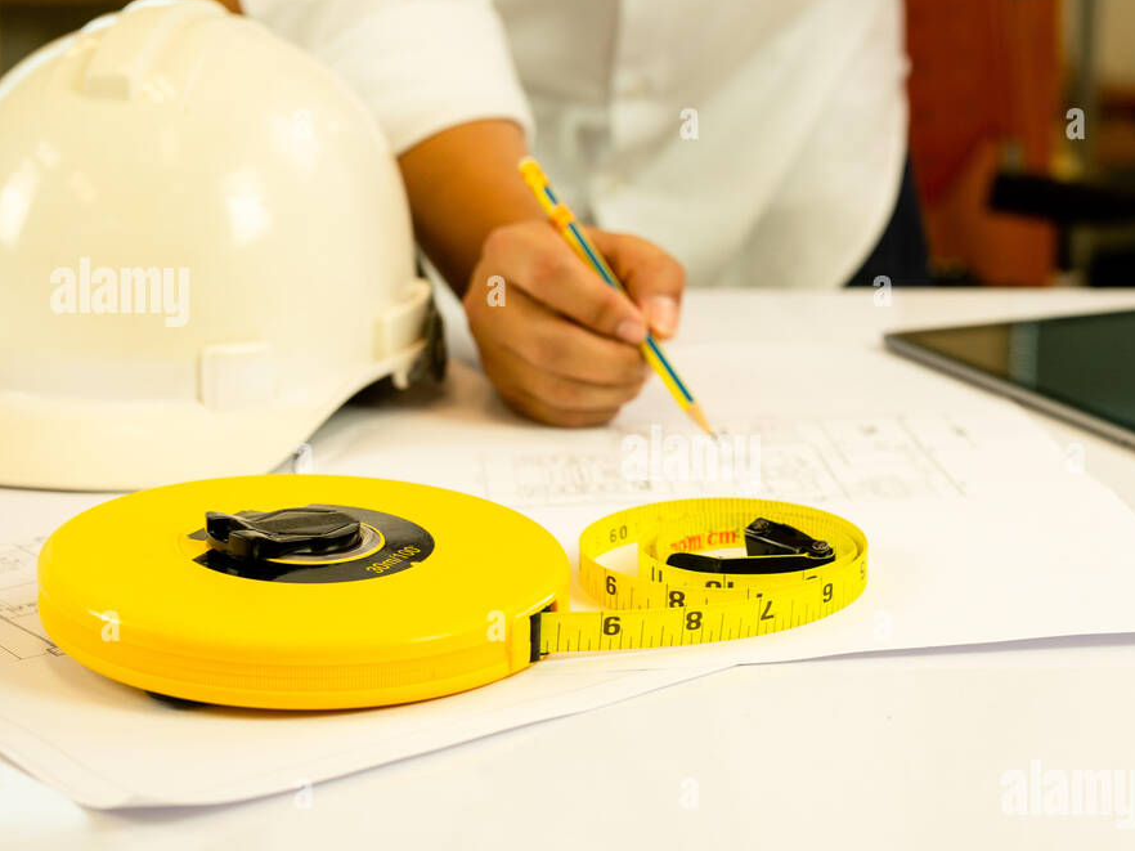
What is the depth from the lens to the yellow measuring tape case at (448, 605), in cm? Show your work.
Edges: (36, 589), (866, 589)
Real size across the line of sight ≈ 29.6 cm
Size in the image = 866 - 36 = 830 px
Focal length ≈ 1500 px
Distance = focal length * real size / size in the image = 1500 * 29.6 / 830 = 53.5 cm
